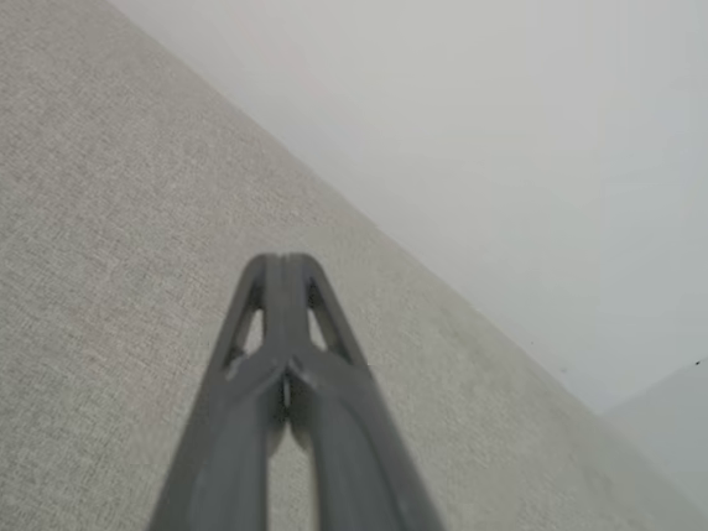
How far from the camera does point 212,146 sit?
0.342 metres

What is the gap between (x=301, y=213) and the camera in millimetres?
359

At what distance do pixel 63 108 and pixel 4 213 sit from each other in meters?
0.080

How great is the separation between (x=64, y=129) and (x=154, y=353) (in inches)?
4.62

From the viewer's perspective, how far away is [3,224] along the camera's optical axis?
217 mm

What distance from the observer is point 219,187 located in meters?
0.319

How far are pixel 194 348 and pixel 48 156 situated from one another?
0.346ft

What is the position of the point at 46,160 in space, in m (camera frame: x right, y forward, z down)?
(-0.132, 0.248, -0.045)

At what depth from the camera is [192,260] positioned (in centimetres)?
27.3

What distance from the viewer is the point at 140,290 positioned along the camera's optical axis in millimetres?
243

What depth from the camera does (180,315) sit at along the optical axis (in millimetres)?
251

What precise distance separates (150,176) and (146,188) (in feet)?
0.036

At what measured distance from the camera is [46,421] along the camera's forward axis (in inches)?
7.60

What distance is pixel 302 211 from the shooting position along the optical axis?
14.21 inches

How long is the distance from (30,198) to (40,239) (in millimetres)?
20

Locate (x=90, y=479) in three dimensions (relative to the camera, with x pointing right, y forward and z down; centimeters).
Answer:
(-8.3, 19.4, 6.7)

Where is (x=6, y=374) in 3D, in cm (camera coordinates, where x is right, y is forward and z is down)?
(-11.1, 19.1, 3.5)
